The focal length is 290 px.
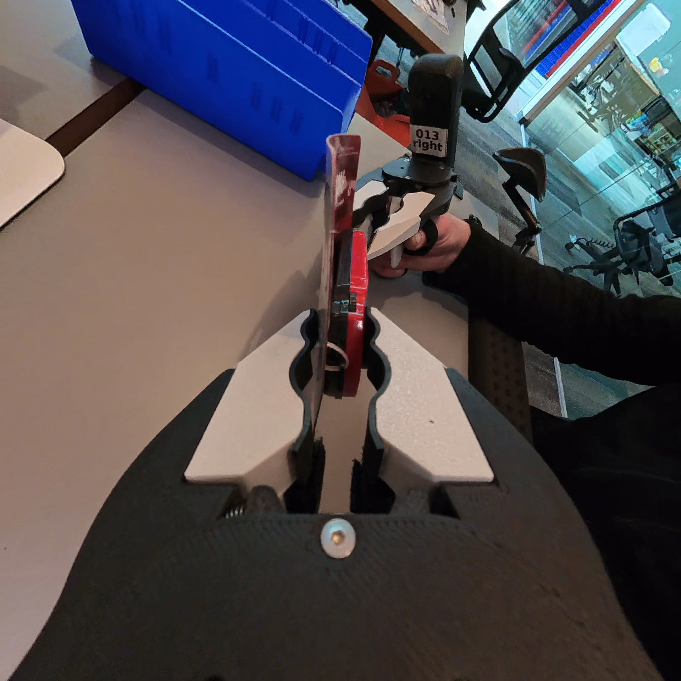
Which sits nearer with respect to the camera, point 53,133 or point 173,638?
point 173,638

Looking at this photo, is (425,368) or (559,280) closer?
(425,368)

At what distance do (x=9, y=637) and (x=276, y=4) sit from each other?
2.177 ft

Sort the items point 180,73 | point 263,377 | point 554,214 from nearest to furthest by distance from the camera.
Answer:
point 263,377 < point 180,73 < point 554,214

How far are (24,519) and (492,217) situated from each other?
2.553 ft

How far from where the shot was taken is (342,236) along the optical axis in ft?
0.490

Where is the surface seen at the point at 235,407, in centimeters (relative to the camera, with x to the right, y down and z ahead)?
(-2.9, 1.9, 7.9)

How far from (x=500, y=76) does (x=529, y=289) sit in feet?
7.000

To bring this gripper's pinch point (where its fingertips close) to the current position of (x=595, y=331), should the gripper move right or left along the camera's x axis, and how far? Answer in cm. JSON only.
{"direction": "right", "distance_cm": 36.4}

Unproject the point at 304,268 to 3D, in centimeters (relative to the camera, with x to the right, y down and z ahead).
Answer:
(-4.2, -8.6, 33.9)

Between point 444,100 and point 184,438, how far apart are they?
0.325 metres

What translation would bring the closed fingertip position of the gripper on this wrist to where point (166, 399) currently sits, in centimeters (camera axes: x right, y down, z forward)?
(-14.1, 6.3, 8.0)

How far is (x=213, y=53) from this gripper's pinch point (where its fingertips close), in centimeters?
32.3

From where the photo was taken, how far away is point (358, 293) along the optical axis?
0.454 feet

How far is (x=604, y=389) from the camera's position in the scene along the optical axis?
6.804ft

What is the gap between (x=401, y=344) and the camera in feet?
0.345

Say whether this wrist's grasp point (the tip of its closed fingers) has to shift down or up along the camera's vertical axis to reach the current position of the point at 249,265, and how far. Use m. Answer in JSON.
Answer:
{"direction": "up", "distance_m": 0.066}

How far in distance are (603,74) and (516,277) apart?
483.2cm

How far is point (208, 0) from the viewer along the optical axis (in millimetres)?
387

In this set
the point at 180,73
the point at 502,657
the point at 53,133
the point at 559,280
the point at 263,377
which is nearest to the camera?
the point at 502,657

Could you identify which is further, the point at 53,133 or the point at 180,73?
the point at 180,73

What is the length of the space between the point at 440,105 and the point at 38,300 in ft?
1.215

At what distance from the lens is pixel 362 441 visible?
295 mm

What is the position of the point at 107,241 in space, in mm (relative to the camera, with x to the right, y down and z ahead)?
(-207, -88, 254)

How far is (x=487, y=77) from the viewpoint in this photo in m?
1.761

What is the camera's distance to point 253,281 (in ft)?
0.996

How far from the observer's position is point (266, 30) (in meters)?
0.403
